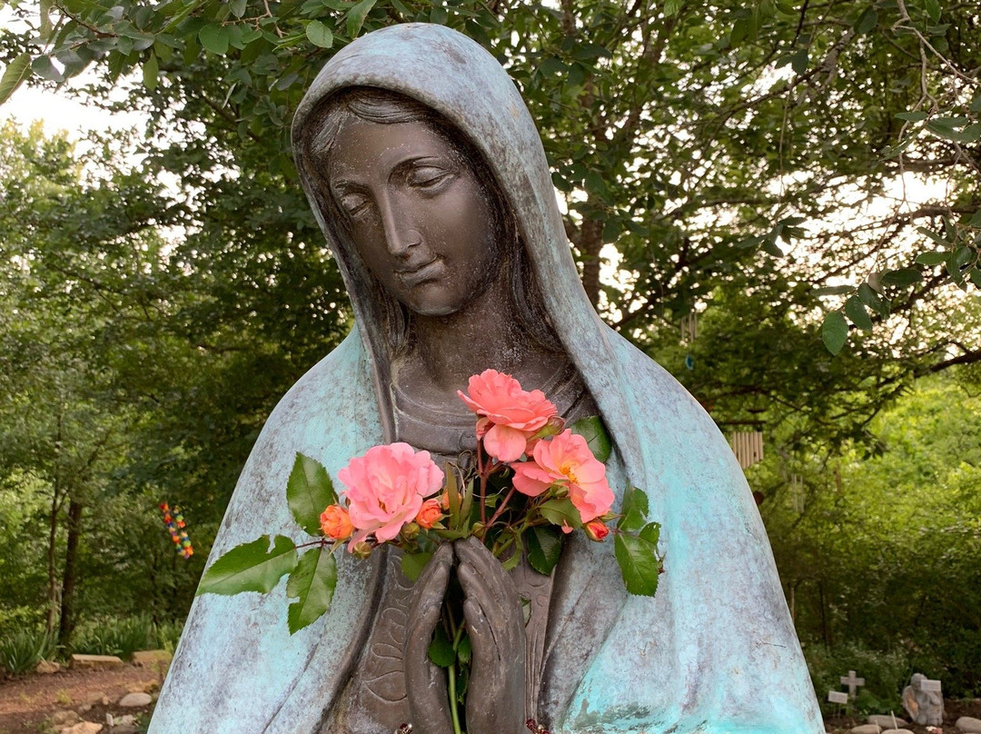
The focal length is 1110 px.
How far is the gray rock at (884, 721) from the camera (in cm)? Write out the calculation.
Opposite edges: (867, 721), (906, 722)
Physical size ≈ 29.0 cm
Size in pixels = sqrt((906 - 867)^2 + (722 - 721)^2) = 39 px
Depth = focal length * physical size / size in pixels = 1110 * 29.0 / 39 = 825.4 cm
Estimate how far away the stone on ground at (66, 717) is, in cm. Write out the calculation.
Opposite edges: (52, 720), (78, 716)
Physical size ≈ 22.7 cm
Size in pixels = sqrt((78 - 52)^2 + (720 - 716)^2) = 26 px
Depth = focal length * physical size / size in pixels = 1110 * 22.7 / 26 = 969.1 cm
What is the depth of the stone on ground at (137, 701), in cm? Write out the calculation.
Opposite edges: (118, 700), (152, 699)
Physical size ≈ 30.3 cm
Size in pixels = sqrt((152 - 118)^2 + (700 - 699)^2) = 34 px
Depth = focal length * physical size / size in pixels = 1110 * 30.3 / 34 = 989.2 cm
